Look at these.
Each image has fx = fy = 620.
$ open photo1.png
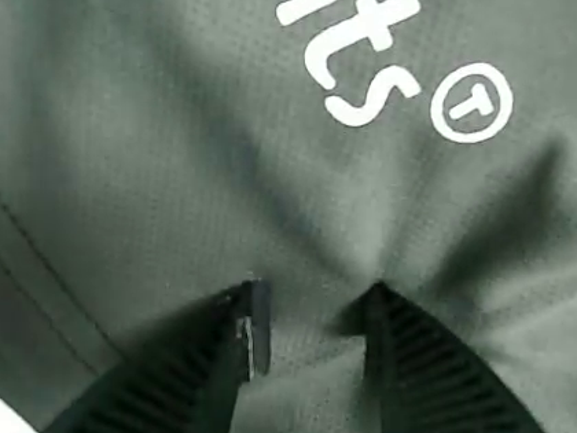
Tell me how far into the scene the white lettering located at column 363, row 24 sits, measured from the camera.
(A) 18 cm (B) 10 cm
B

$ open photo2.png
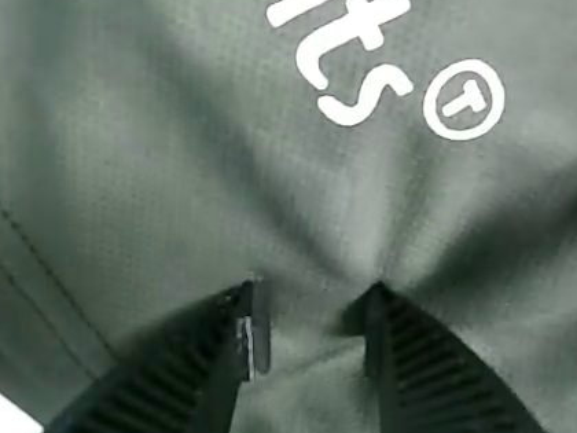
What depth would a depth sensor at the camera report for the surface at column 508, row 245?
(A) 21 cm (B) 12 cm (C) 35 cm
B

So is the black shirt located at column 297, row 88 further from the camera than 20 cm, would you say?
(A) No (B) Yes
A

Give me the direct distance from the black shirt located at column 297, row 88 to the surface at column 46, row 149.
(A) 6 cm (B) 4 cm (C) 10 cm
B

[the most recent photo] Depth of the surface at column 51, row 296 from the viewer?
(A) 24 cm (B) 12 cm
B

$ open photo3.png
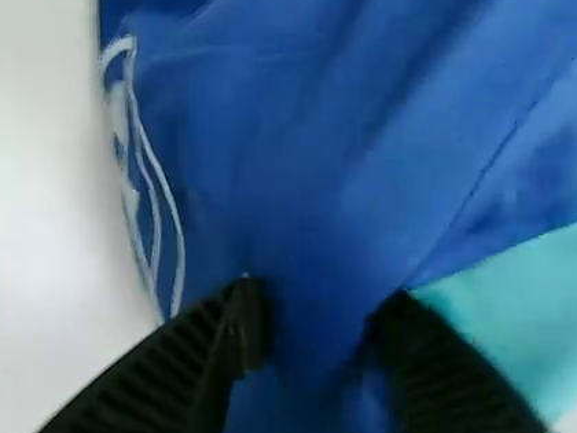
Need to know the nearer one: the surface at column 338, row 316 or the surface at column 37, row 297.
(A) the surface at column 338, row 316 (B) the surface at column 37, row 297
A

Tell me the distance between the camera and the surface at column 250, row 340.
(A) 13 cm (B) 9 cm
A

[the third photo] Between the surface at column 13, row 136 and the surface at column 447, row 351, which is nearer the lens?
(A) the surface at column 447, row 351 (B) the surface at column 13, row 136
A

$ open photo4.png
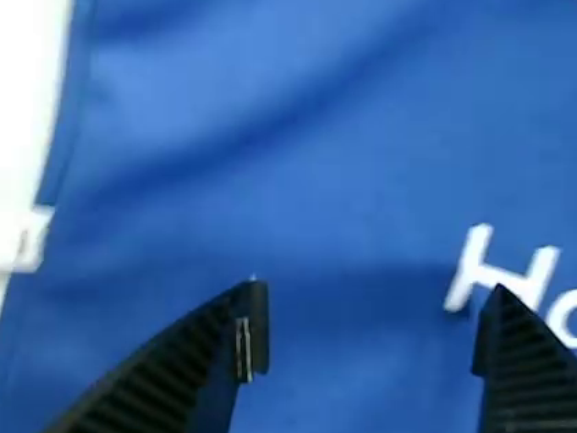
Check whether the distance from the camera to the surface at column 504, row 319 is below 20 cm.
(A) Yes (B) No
A

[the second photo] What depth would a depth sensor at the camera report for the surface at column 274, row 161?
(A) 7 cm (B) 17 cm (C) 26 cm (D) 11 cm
D

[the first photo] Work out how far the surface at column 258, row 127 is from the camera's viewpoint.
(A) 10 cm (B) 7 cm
A

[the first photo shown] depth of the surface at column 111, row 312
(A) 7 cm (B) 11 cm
B

